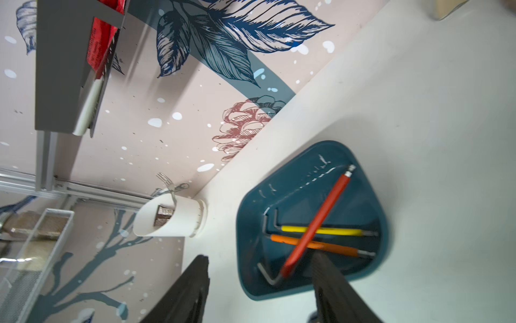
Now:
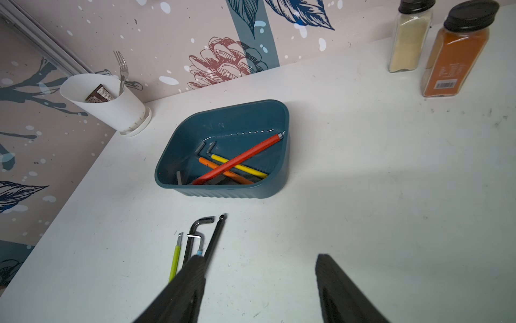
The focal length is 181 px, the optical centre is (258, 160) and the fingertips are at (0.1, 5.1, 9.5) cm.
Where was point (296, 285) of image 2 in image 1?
out of view
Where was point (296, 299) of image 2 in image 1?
out of view
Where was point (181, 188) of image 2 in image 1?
[276, 297]
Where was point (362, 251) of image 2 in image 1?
out of view
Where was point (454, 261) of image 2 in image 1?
out of view
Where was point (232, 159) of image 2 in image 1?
[310, 225]
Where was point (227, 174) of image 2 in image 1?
[312, 246]
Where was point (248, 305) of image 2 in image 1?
out of view
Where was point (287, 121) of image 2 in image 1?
[348, 153]
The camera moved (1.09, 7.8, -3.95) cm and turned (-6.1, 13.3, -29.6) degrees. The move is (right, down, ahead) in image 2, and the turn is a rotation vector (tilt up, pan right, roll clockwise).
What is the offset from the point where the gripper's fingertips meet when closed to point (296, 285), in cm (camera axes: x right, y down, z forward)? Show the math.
Same point in image 1: out of view, so can't triangulate
Depth by eye ≈ 22.2 cm
Right of the camera ≈ 4.6 cm
Down from the camera ≈ 14.4 cm
Offset = (right, down, depth) - fingertips = (4.6, 14.4, 22.2) - (0.1, 5.1, 9.5) = (4.5, 9.3, 12.7) cm
Between the fingers? no
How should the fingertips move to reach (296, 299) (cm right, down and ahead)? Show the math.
Same point in image 1: out of view, so can't triangulate
Depth by eye ≈ 21.5 cm
Right of the camera ≈ 4.5 cm
Down from the camera ≈ 15.4 cm
Offset = (right, down, depth) - fingertips = (4.5, 15.4, 21.5) - (0.1, 5.1, 9.5) = (4.4, 10.3, 12.0) cm
Between the fingers? no
